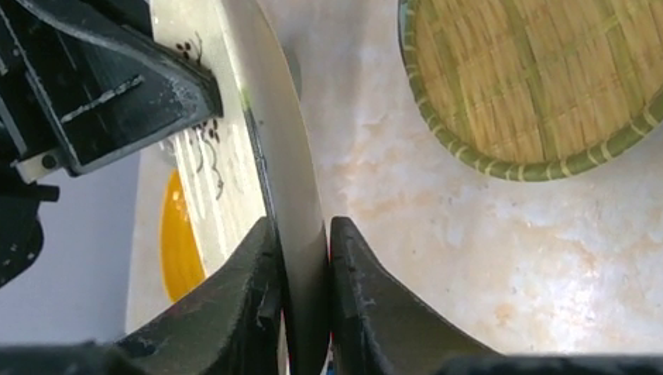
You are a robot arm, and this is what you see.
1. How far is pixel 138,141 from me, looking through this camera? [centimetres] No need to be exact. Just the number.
24
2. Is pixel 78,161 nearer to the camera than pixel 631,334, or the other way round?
pixel 78,161
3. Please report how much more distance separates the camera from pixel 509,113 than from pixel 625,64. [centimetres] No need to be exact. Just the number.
5
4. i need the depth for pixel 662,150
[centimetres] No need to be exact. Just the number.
28
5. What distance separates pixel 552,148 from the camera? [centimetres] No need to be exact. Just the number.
29
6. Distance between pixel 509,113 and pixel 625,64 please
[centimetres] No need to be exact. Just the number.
6
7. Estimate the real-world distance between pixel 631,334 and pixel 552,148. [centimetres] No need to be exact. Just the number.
9
